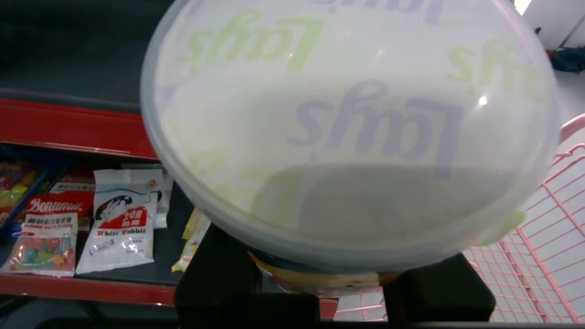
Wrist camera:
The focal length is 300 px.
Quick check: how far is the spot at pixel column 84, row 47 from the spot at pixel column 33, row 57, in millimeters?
~50 mm
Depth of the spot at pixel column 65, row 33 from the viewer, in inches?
~14.2 in
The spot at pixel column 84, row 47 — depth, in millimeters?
~344 mm
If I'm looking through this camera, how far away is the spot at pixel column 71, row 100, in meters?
~0.272 m
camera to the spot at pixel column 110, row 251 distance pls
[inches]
~23.2 in
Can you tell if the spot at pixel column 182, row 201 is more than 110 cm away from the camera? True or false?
false
